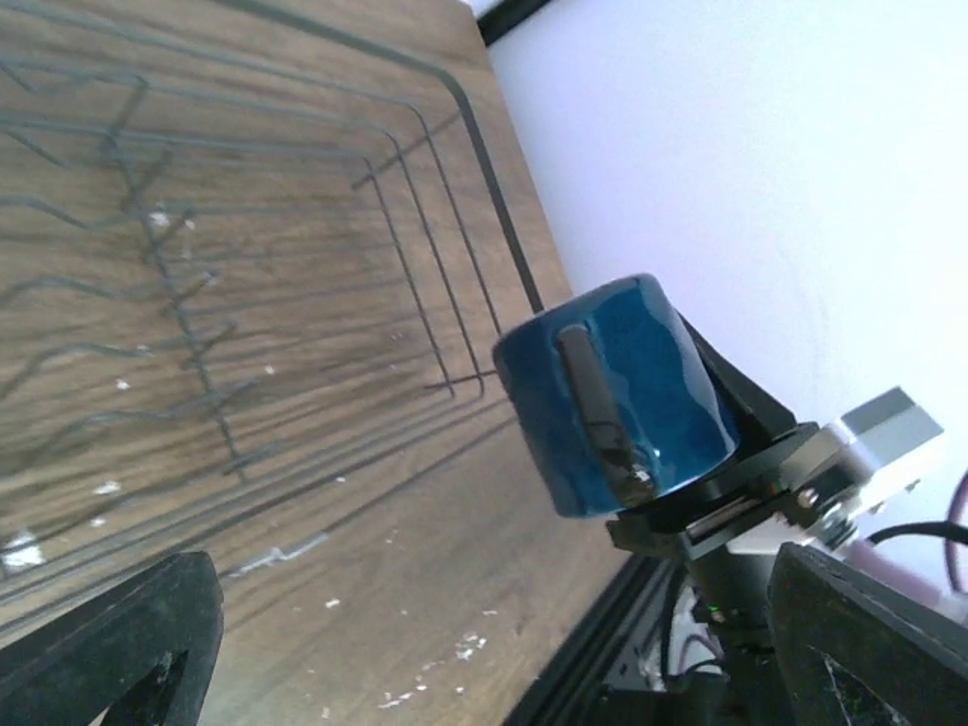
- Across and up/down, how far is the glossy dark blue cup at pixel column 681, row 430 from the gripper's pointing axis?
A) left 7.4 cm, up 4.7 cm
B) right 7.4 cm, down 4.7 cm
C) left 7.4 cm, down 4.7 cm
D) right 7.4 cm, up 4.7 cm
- B)
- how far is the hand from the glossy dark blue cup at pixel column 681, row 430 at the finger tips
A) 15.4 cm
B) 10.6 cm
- A)
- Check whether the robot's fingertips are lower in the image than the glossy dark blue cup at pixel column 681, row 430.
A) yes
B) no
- A)
